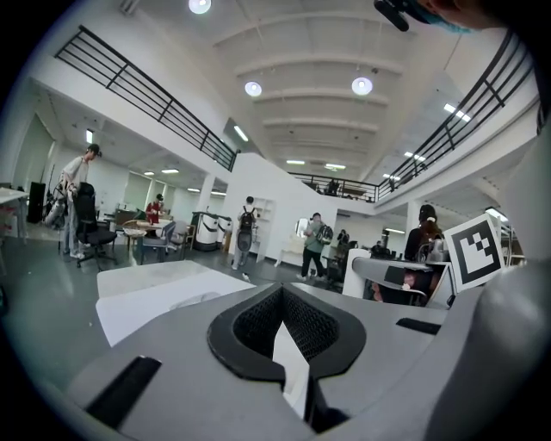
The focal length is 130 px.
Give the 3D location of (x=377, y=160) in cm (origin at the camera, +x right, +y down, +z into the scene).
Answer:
(434.5, -258.4, 459.0)

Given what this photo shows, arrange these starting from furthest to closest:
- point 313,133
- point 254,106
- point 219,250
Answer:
point 313,133, point 254,106, point 219,250

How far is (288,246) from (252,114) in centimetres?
570.1

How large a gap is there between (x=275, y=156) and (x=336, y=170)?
4105 millimetres

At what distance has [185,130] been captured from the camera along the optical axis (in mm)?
2685

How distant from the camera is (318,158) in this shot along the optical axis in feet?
23.611

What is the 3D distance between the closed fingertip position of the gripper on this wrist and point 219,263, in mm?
3080

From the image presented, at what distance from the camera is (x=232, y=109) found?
385.5 cm

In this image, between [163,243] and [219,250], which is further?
[219,250]

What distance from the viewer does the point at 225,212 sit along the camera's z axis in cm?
434.7

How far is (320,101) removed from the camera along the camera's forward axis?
3.794 metres

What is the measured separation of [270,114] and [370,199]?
590.0cm

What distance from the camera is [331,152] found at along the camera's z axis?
6328 millimetres

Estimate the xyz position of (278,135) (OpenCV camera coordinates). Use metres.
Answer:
(0.024, -4.397, 6.115)

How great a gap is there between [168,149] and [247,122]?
3.748 meters

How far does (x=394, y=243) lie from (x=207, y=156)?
8512 mm

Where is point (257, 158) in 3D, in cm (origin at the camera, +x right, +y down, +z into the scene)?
(-71.2, -217.9, 431.5)

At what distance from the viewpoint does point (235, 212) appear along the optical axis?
4263 mm

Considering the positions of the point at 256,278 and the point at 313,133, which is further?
the point at 313,133

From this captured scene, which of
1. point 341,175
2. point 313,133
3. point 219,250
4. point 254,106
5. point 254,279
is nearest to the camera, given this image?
point 254,279

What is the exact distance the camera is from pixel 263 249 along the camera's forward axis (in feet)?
12.338

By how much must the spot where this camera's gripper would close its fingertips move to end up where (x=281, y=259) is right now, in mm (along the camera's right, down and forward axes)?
(82, 1124, 3608)

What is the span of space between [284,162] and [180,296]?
8998mm

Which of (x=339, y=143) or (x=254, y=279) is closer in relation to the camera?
(x=254, y=279)

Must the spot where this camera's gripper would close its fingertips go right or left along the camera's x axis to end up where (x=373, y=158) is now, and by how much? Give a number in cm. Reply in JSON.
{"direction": "right", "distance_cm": 446.1}

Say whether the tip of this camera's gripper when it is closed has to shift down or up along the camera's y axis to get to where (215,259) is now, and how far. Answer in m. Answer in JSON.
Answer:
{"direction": "down", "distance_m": 0.906}

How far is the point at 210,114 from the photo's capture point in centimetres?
324.3
